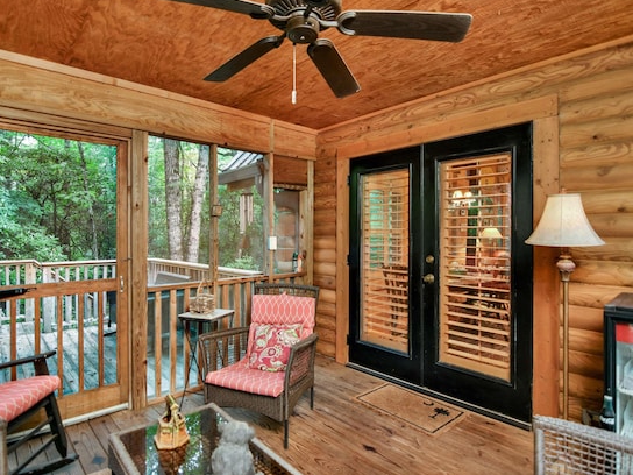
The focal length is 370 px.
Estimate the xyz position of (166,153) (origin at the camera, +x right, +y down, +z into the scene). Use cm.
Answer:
(-132, -74, 323)

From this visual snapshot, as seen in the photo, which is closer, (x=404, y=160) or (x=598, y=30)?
(x=598, y=30)

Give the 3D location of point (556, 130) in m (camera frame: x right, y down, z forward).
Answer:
(1.66, -0.74, 2.68)

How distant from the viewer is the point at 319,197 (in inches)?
173

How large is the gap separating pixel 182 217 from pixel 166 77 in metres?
1.17

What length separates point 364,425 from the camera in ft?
9.13

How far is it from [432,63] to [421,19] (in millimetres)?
1479

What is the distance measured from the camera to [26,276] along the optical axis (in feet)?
8.39

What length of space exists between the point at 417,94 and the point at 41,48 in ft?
9.36

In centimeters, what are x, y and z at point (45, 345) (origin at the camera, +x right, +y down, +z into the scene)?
(-201, 80, 268)

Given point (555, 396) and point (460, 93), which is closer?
point (555, 396)

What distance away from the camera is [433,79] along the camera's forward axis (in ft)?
9.88

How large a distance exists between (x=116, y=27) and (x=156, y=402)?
9.15ft

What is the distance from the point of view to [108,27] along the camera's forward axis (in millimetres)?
2139

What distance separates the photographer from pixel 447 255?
3261 mm

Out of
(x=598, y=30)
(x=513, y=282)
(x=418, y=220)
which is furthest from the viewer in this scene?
(x=418, y=220)

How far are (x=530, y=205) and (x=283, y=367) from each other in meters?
2.17

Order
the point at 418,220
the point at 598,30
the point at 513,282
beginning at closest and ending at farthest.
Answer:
the point at 598,30
the point at 513,282
the point at 418,220

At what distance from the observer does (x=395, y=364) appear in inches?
142

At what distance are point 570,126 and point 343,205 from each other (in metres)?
2.10

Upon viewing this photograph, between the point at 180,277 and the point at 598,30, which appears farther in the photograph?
the point at 180,277

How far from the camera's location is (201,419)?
6.58 feet

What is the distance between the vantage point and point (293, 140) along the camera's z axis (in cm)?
419
